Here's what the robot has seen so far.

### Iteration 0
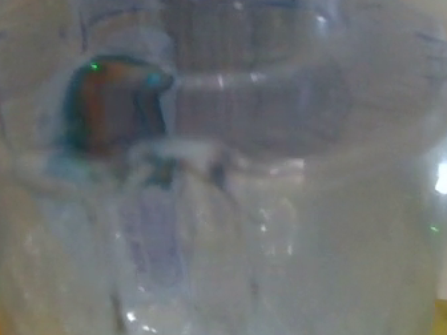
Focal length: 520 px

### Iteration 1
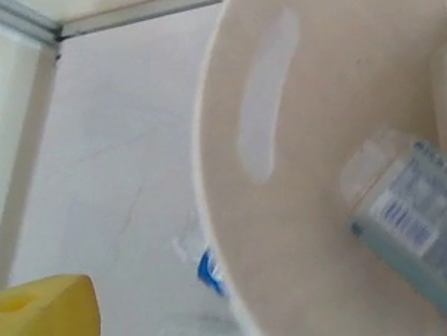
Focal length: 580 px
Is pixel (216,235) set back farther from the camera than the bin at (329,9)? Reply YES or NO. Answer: NO
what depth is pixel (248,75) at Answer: 27.5cm
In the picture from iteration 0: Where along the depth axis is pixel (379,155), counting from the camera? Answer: 9.3cm
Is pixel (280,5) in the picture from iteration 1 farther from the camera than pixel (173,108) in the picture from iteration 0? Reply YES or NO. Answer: YES

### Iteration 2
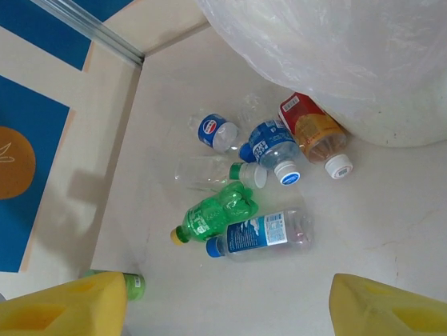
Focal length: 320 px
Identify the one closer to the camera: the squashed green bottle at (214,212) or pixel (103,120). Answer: the squashed green bottle at (214,212)

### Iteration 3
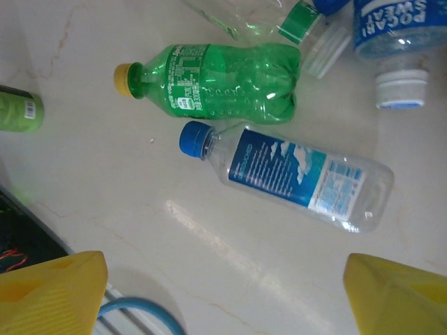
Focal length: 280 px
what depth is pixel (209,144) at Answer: 22.6cm
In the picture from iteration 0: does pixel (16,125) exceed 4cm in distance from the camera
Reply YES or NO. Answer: YES
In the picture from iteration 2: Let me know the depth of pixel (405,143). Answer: 36.6cm
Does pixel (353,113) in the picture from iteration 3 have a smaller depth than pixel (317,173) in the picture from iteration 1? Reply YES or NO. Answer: YES
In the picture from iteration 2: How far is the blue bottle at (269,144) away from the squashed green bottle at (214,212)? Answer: 13.2cm
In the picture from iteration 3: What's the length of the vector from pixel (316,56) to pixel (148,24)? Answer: 17.7cm
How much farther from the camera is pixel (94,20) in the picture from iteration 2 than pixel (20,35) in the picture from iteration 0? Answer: 75.9cm
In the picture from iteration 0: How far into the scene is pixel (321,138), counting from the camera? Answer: 9.4cm
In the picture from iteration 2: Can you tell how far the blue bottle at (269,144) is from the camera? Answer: 43.9cm
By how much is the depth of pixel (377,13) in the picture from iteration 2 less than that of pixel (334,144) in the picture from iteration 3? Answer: 8.2cm
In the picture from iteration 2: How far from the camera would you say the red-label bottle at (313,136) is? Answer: 40.4cm
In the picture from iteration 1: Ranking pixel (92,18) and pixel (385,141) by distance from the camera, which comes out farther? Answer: pixel (92,18)
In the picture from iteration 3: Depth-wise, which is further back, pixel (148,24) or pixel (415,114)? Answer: pixel (148,24)
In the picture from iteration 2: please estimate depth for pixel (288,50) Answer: 19.0cm
